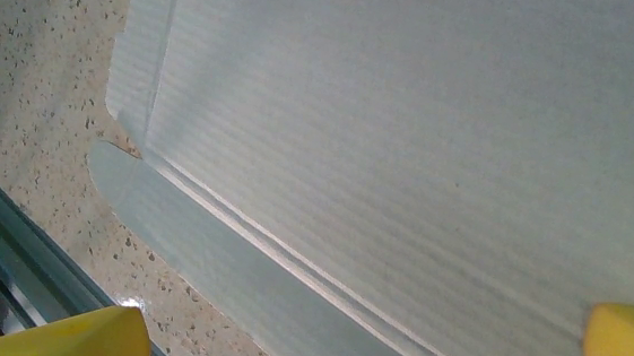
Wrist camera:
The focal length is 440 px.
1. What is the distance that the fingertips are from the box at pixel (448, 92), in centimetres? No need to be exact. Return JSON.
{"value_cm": 6}
